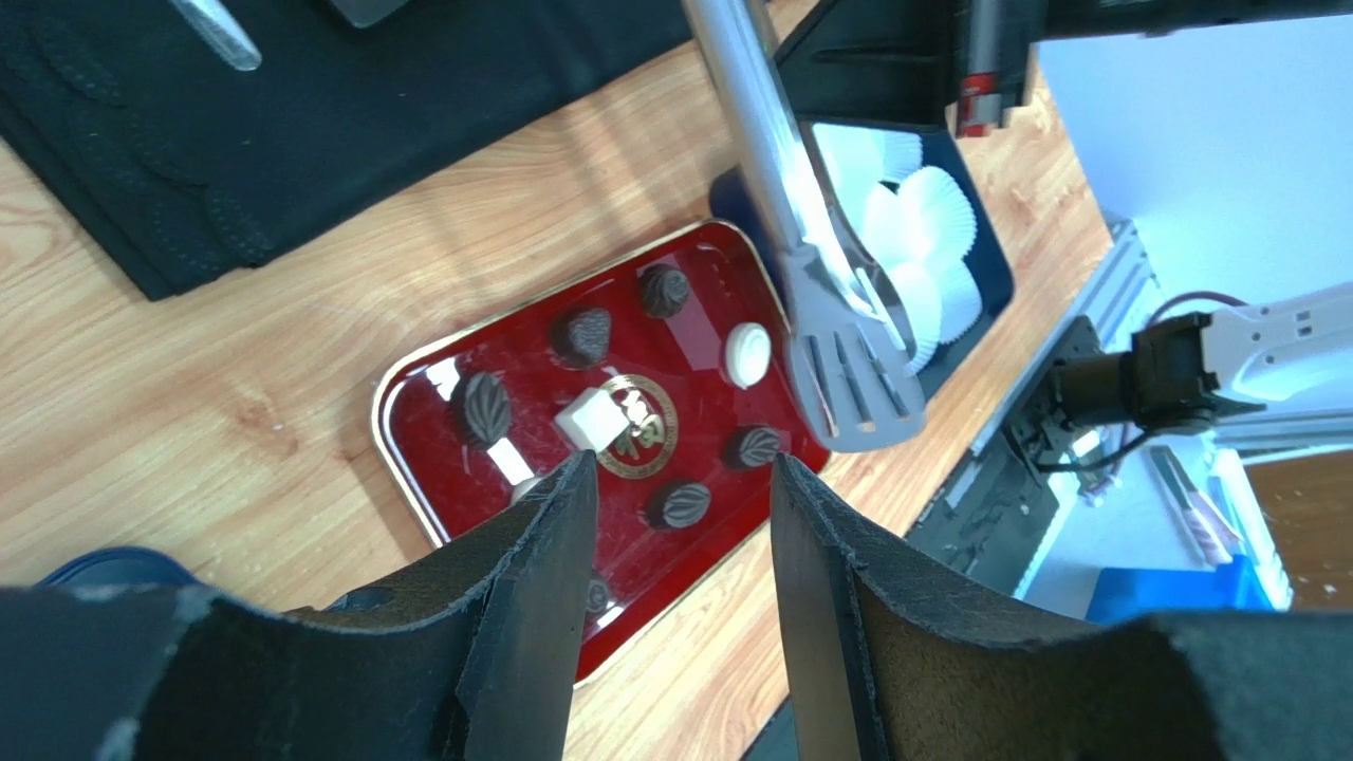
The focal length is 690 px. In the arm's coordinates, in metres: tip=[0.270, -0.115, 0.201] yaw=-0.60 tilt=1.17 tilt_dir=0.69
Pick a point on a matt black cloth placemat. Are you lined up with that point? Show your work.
Matt black cloth placemat: at (204, 160)
Where the gripper would land if it went straight down: (444, 501)
Error right in the image ≈ -0.106 m
Error up in the image ≈ 0.124 m
Image right, in the arm's axes = (cos(yaw), sin(yaw)) = (cos(-0.60), sin(-0.60)) = (0.825, -0.565)
Image up, in the arm's axes = (-sin(yaw), cos(yaw)) = (0.565, 0.825)
Move = error right × image right + error up × image up = -0.106 × (0.825, -0.565) + 0.124 × (0.565, 0.825) = (-0.017, 0.162) m
Target = tip + move = (0.270, -0.115) + (-0.017, 0.162) = (0.253, 0.047) m
Distance to move = √((-0.017)² + 0.162²) = 0.163 m
Lined up (within 0.02 m)? 0.163 ≥ 0.02, so no
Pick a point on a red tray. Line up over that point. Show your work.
Red tray: at (664, 360)
Where the gripper would land if it went straight down: (444, 501)
Error right in the image ≈ 0.114 m
Error up in the image ≈ 0.082 m
Image right, in the arm's axes = (cos(yaw), sin(yaw)) = (cos(-0.60), sin(-0.60)) = (0.825, -0.565)
Image up, in the arm's axes = (-sin(yaw), cos(yaw)) = (0.565, 0.825)
Move = error right × image right + error up × image up = 0.114 × (0.825, -0.565) + 0.082 × (0.565, 0.825) = (0.140, 0.003) m
Target = tip + move = (0.270, -0.115) + (0.140, 0.003) = (0.410, -0.112) m
Distance to move = √(0.140² + 0.003²) = 0.140 m
Lined up already (within 0.02 m)? 0.140 ≥ 0.02, so no
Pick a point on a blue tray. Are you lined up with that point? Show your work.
Blue tray: at (730, 204)
Where the gripper would land if it went straight down: (444, 501)
Error right in the image ≈ 0.148 m
Error up in the image ≈ 0.179 m
Image right, in the arm's axes = (cos(yaw), sin(yaw)) = (cos(-0.60), sin(-0.60)) = (0.825, -0.565)
Image up, in the arm's axes = (-sin(yaw), cos(yaw)) = (0.565, 0.825)
Move = error right × image right + error up × image up = 0.148 × (0.825, -0.565) + 0.179 × (0.565, 0.825) = (0.223, 0.064) m
Target = tip + move = (0.270, -0.115) + (0.223, 0.064) = (0.493, -0.051) m
Distance to move = √(0.223² + 0.064²) = 0.232 m
Lined up (within 0.02 m)? 0.232 ≥ 0.02, so no
